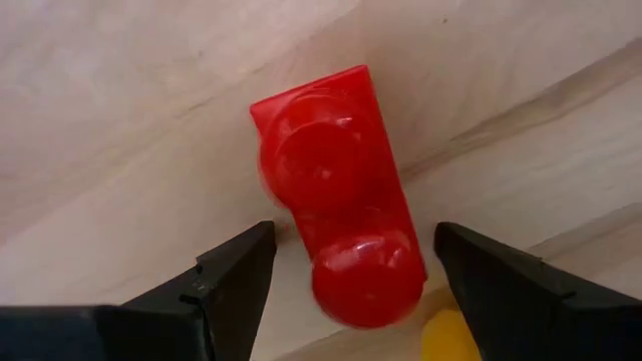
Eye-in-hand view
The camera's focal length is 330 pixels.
**Question:** How much length does the red block have? Measure in m. Roughly is fine. Return JSON.
**Answer:** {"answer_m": 0.06}

**Question:** Measured side to side, is the red block larger than 0.06 m? Return JSON.
**Answer:** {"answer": false}

